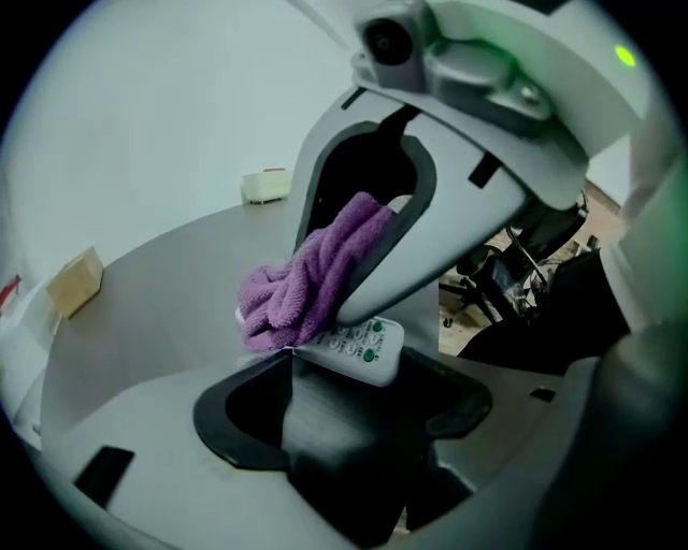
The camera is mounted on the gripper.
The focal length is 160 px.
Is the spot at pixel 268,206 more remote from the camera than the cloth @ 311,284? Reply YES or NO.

YES

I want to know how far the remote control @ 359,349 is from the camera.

68 mm

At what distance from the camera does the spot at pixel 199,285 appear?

171 mm

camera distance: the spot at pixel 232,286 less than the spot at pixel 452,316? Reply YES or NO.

YES

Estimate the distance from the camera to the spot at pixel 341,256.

81 mm

